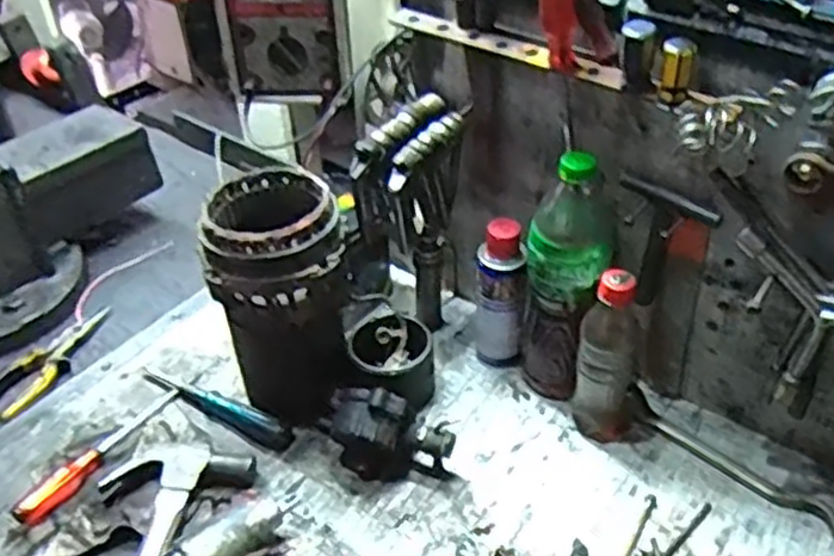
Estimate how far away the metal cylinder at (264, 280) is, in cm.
80.0
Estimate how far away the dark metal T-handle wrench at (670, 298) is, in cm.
78.9
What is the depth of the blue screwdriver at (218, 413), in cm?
84.7
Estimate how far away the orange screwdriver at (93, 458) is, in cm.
79.0
